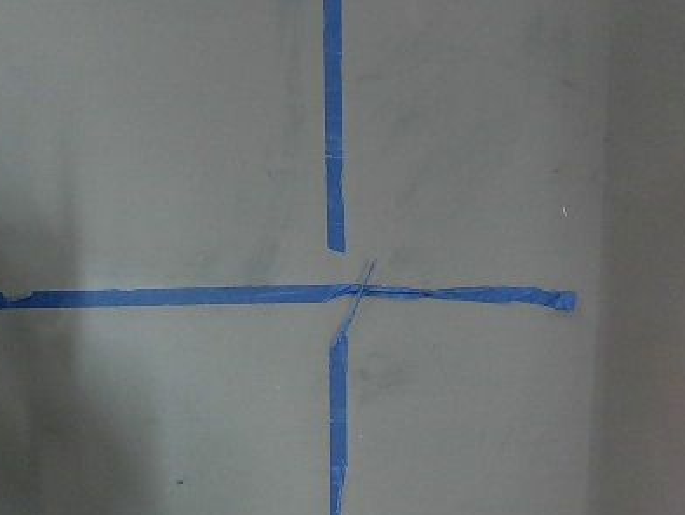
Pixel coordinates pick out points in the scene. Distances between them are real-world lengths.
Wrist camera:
Pixel (49,155) lies at a distance from pixel (515,136) of about 26 cm.
The depth of pixel (527,460) is 48 cm.
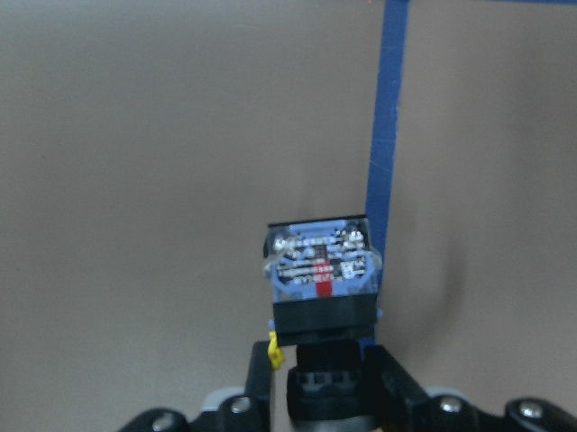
Pixel (143,172) lies at a distance from pixel (167,236) of about 3 cm.
The depth of pixel (352,22) is 18 cm.
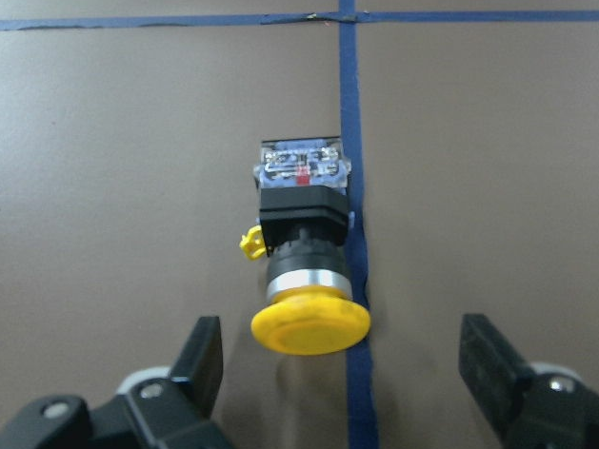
Pixel (450,296) lies at a distance from pixel (315,249) of about 6 cm.
The depth of pixel (315,249) is 15 cm.
